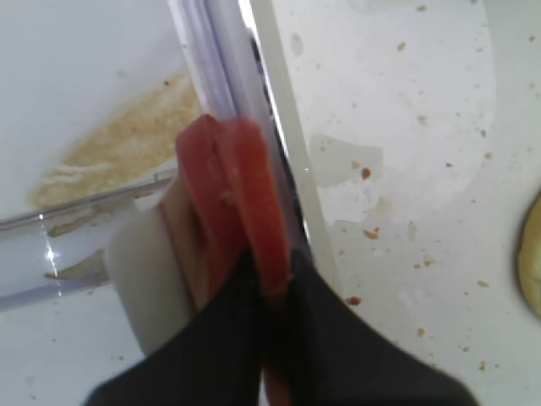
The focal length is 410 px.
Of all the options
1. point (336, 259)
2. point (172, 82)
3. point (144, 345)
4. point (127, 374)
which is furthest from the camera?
point (336, 259)

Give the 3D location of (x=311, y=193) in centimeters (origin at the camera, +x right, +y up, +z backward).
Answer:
(1.5, -0.4, -15.8)

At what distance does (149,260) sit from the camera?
10.3cm

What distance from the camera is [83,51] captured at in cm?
14.1

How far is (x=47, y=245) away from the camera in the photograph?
6.32 inches

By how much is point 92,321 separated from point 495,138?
173mm

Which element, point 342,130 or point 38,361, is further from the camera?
point 38,361

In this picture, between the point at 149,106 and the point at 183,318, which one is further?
the point at 149,106

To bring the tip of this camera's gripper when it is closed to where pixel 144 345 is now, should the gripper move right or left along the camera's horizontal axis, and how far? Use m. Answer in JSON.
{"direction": "left", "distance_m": 0.033}

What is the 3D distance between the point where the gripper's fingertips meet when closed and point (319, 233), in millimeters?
46

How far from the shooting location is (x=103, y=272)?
16.5 centimetres

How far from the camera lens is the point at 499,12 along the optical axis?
142mm

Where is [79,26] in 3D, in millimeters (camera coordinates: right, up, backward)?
(-64, 52, -139)

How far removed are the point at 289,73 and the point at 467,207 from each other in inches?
3.39

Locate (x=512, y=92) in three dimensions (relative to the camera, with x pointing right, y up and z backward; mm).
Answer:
(87, 33, -150)

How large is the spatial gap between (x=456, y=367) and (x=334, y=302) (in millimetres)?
131

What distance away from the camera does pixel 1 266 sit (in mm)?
162

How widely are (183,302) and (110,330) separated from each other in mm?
82

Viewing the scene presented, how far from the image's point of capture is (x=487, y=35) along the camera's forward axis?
0.14 metres

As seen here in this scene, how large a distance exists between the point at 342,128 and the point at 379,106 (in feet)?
0.05

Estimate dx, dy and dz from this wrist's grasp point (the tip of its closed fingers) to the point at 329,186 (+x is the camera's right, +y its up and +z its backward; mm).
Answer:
(21, 27, -36)

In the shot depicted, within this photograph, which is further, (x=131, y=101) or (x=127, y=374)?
(x=131, y=101)

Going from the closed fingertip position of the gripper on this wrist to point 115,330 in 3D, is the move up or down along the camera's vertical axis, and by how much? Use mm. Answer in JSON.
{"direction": "down", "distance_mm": 33}

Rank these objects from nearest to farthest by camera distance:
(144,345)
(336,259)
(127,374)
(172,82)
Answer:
(127,374) → (144,345) → (172,82) → (336,259)

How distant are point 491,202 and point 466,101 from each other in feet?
0.14

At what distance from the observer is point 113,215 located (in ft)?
0.52

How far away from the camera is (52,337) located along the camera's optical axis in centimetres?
17.2
